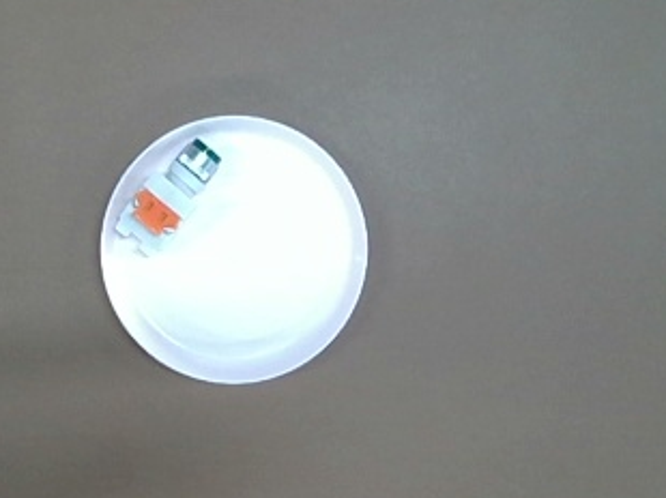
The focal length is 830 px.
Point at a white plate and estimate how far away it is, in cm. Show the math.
Pixel: (254, 282)
Opposite edges: (234, 116), (234, 383)
Apparent size = 383 - 116 = 267 px
Real size ≈ 18.5 cm
Depth = focal length * real size / apparent size = 830 * 18.5 / 267 = 57.5 cm
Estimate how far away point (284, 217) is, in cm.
58.4
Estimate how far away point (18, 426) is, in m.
0.61
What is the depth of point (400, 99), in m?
0.58
